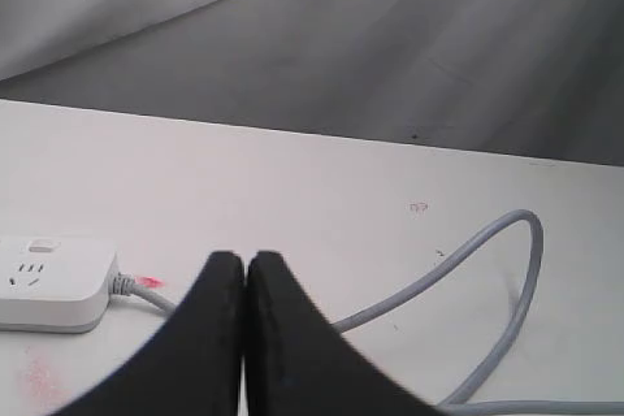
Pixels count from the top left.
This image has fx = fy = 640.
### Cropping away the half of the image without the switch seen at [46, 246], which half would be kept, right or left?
left

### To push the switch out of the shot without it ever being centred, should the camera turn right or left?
right

